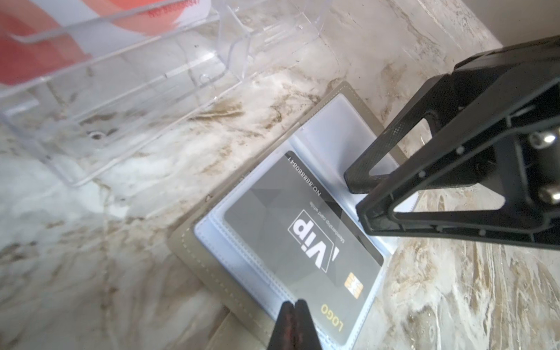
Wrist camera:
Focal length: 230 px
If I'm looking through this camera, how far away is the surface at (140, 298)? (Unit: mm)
95 millimetres
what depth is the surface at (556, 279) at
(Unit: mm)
245 millimetres
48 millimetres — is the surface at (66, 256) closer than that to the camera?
no
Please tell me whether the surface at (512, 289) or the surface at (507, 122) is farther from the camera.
the surface at (512, 289)
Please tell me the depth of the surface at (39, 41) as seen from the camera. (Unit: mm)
77 millimetres
